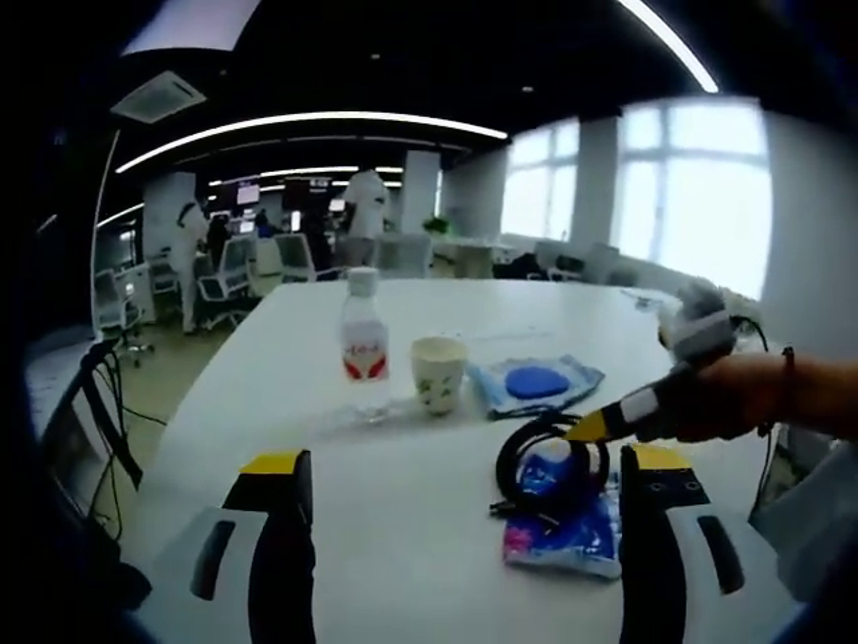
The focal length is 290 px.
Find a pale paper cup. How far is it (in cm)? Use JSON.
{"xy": [439, 358], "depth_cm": 34.1}
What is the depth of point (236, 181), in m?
2.142
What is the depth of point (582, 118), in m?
2.568
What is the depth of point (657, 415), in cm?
17.9
